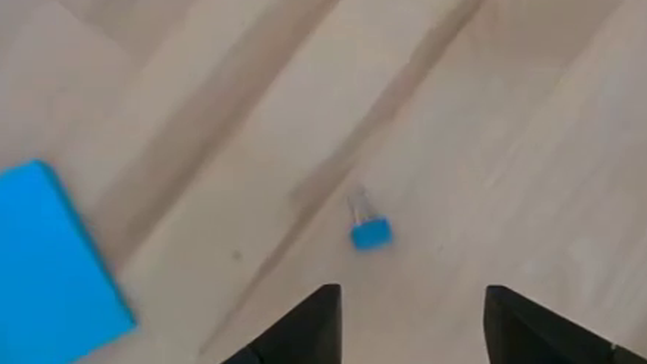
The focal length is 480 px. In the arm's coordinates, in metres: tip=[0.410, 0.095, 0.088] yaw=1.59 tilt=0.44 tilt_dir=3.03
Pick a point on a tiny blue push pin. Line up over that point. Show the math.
Tiny blue push pin: pixel (370, 230)
Spot straight below the gripper: (374, 282)
Gap right in the picture ≈ -0.003 m
Gap up in the picture ≈ 0.021 m
Picture right, in the arm's axes = (cos(yaw), sin(yaw)) = (cos(1.59), sin(1.59)) = (-0.019, 1.000)
Picture up, in the arm's axes = (-sin(yaw), cos(yaw)) = (-1.000, -0.019)
Move = gap right · picture right + gap up · picture up = -0.003 · (-0.019, 1.000) + 0.021 · (-1.000, -0.019) = (-0.021, -0.003) m
Target = tip + move = (0.410, 0.095) + (-0.021, -0.003) = (0.389, 0.092) m
Distance to move = √((-0.021)² + (-0.003)²) = 0.021 m
Lined up to begin with (within 0.02 m)? 0.021 ≥ 0.02, so no
